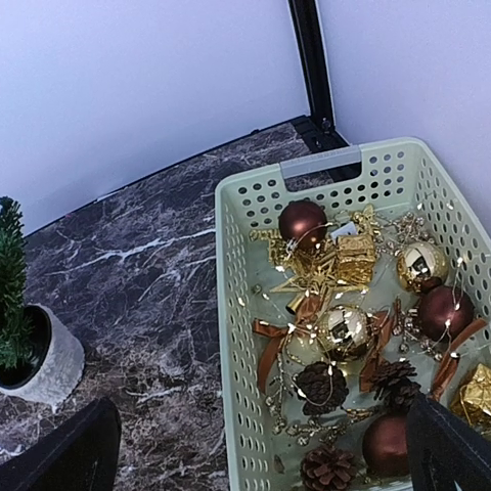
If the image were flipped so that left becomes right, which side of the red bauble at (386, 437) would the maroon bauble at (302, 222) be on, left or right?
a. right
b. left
a
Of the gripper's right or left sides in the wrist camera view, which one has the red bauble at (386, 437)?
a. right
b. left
a
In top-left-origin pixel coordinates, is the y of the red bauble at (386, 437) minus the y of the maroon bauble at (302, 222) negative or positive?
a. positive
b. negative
a
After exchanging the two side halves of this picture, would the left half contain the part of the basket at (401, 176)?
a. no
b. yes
b
